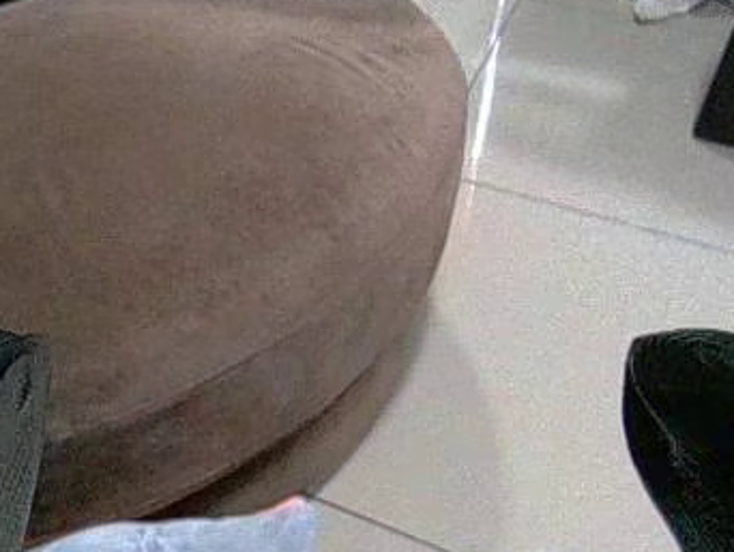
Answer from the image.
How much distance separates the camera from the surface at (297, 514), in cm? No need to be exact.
51 cm
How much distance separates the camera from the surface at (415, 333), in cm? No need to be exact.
102 cm
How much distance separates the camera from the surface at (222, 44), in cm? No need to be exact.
75 cm
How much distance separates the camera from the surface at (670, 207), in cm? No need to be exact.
119 cm
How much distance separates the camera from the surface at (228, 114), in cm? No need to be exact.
67 cm
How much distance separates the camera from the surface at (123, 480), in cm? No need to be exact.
58 cm
